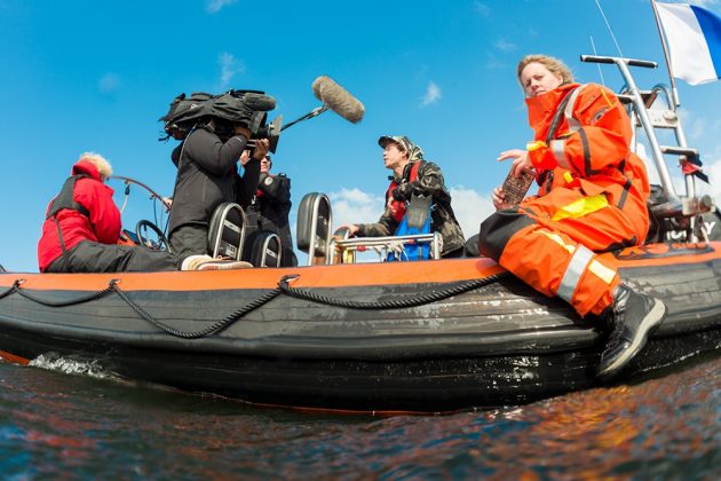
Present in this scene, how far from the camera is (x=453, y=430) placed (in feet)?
5.65

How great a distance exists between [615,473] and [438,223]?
12.0 feet

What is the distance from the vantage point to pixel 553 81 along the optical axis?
305cm

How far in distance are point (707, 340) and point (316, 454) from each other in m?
1.97

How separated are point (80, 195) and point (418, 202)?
2601 mm

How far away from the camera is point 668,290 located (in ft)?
7.57

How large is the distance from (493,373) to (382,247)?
177 centimetres

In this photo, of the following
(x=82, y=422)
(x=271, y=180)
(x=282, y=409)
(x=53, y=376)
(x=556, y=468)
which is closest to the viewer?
(x=556, y=468)

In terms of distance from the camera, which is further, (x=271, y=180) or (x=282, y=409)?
(x=271, y=180)

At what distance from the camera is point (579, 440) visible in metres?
1.41

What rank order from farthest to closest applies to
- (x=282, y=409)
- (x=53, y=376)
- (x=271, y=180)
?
(x=271, y=180)
(x=53, y=376)
(x=282, y=409)

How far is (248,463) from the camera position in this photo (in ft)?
4.95

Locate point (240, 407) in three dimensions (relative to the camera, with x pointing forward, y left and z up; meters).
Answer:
(2.59, 0.58, -0.80)

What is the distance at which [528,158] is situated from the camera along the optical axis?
2.53m

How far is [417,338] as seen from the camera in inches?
88.7

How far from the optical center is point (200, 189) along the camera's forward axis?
380 cm

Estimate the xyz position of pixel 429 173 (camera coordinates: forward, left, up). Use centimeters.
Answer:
(453, -58, 57)

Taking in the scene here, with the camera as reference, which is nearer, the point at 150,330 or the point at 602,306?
the point at 602,306

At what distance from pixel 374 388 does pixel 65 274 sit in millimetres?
2561

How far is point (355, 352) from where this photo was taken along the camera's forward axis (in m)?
2.34

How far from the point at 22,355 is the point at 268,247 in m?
1.88

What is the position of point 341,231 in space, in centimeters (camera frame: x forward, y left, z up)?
(464, 16, 7)

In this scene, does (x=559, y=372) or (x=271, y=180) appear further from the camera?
(x=271, y=180)
